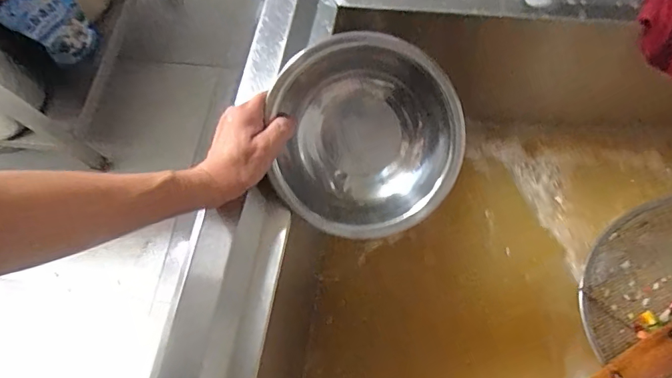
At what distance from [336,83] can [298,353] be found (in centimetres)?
36.7

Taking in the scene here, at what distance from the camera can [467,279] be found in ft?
2.071

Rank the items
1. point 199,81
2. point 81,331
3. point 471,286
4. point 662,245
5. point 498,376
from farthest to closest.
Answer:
point 199,81 > point 81,331 > point 471,286 > point 498,376 > point 662,245

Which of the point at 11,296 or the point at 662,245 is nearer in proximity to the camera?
the point at 662,245

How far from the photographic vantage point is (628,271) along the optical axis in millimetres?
479

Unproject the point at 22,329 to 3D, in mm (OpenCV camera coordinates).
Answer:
(-872, 394, 1282)

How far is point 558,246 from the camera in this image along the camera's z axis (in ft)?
2.062

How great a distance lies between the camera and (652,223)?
0.479 m

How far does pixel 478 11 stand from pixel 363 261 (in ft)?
1.182

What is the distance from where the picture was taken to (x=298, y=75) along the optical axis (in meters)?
0.436

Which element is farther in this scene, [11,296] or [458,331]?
[11,296]

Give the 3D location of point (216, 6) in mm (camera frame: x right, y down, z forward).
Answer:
(-449, -691, 1763)

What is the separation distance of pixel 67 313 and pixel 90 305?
6.8 centimetres

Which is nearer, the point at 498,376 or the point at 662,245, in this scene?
the point at 662,245

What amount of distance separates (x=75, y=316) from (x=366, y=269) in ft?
3.460

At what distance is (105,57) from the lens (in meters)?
1.424

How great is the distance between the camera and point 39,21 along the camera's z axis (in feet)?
4.226

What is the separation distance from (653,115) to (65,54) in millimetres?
1465

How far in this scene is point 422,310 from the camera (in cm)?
62.8

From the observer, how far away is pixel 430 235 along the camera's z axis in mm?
656

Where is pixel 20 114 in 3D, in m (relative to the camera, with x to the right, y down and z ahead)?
(-0.765, -0.180, 1.141)

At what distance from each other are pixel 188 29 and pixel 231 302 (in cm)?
159.9

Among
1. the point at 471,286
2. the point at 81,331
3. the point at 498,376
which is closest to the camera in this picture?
the point at 498,376
